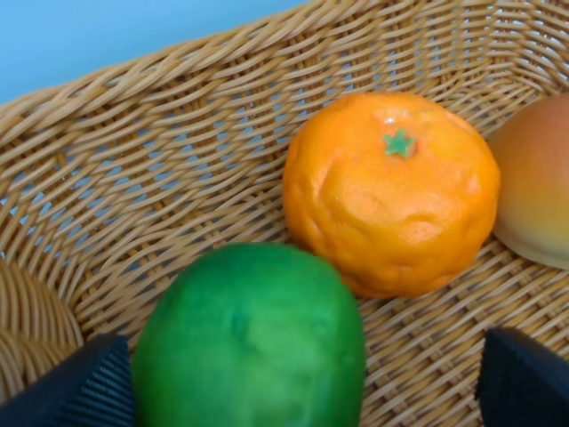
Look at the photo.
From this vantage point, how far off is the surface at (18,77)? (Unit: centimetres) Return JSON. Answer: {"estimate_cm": 21}
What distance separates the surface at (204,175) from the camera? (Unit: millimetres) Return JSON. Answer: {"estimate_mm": 204}
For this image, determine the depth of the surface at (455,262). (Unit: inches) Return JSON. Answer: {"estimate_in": 6}
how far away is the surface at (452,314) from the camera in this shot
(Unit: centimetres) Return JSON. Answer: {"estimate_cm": 19}
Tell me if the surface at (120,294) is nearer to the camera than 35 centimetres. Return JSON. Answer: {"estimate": true}
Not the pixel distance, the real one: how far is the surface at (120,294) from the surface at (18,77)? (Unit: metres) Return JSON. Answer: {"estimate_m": 0.09}
